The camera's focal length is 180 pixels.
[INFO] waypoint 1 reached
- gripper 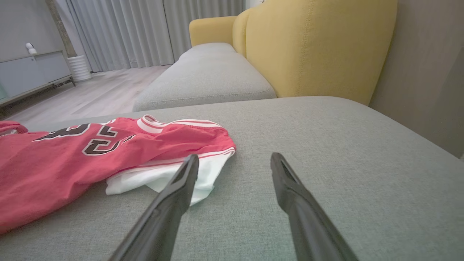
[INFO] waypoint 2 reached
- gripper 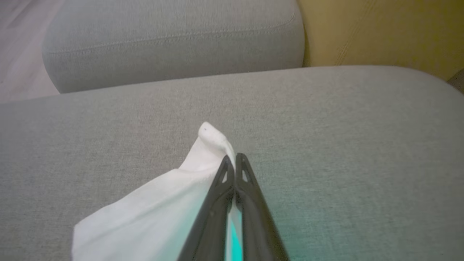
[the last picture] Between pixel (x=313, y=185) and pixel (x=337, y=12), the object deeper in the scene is pixel (x=337, y=12).
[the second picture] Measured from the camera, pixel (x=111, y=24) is 12.9 inches away.
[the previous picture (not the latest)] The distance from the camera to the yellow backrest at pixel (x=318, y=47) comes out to 20.5 inches.
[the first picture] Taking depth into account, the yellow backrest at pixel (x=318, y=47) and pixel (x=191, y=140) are 19.7 inches apart.
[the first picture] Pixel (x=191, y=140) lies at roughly 9.9 inches from the camera.
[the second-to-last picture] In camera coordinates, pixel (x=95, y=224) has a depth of 7.2 inches.
